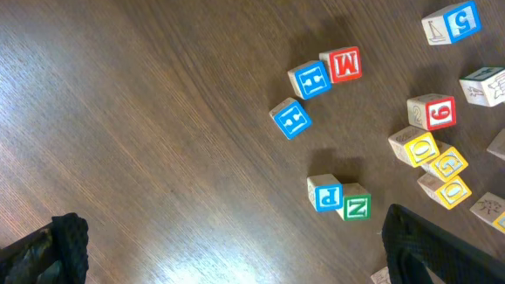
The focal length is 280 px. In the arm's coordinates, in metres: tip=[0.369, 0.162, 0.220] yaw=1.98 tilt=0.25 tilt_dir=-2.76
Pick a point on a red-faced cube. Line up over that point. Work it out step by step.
Red-faced cube: pixel (341, 59)
Going straight down, the gripper lands at: (224, 115)
Error right in the image ≈ 0.114 m
Error up in the image ≈ 0.061 m
Image right, in the arm's axes = (cos(yaw), sin(yaw)) = (cos(1.98), sin(1.98)) = (-0.398, 0.917)
Image up, in the arm's axes = (-sin(yaw), cos(yaw)) = (-0.917, -0.398)
Move = error right * image right + error up * image up = 0.114 * (-0.398, 0.917) + 0.061 * (-0.917, -0.398) = (-0.101, 0.080) m
Target = tip + move = (0.369, 0.162) + (-0.101, 0.080) = (0.268, 0.242) m
Length of the move = sqrt((-0.101)^2 + 0.080^2) = 0.129 m
Already lined up (within 0.02 m)? 0.129 >= 0.02, so no
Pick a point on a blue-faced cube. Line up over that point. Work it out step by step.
Blue-faced cube: pixel (290, 117)
Going straight down, the gripper lands at: (224, 115)
Error right in the image ≈ 0.068 m
Error up in the image ≈ 0.003 m
Image right, in the arm's axes = (cos(yaw), sin(yaw)) = (cos(1.98), sin(1.98)) = (-0.398, 0.917)
Image up, in the arm's axes = (-sin(yaw), cos(yaw)) = (-0.917, -0.398)
Move = error right * image right + error up * image up = 0.068 * (-0.398, 0.917) + 0.003 * (-0.917, -0.398) = (-0.030, 0.061) m
Target = tip + move = (0.369, 0.162) + (-0.030, 0.061) = (0.339, 0.223) m
Length of the move = sqrt((-0.030)^2 + 0.061^2) = 0.068 m
Already lined up (within 0.02 m)? 0.068 >= 0.02, so no
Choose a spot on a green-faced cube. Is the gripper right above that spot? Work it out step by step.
Green-faced cube: pixel (354, 211)
Going straight down, the gripper lands at: (224, 115)
Error right in the image ≈ 0.146 m
Error up in the image ≈ -0.101 m
Image right, in the arm's axes = (cos(yaw), sin(yaw)) = (cos(1.98), sin(1.98)) = (-0.398, 0.917)
Image up, in the arm's axes = (-sin(yaw), cos(yaw)) = (-0.917, -0.398)
Move = error right * image right + error up * image up = 0.146 * (-0.398, 0.917) + (-0.101) * (-0.917, -0.398) = (0.035, 0.174) m
Target = tip + move = (0.369, 0.162) + (0.035, 0.174) = (0.404, 0.336) m
Length of the move = sqrt(0.035^2 + 0.174^2) = 0.177 m
Lined up (within 0.02 m)? 0.177 >= 0.02, so no
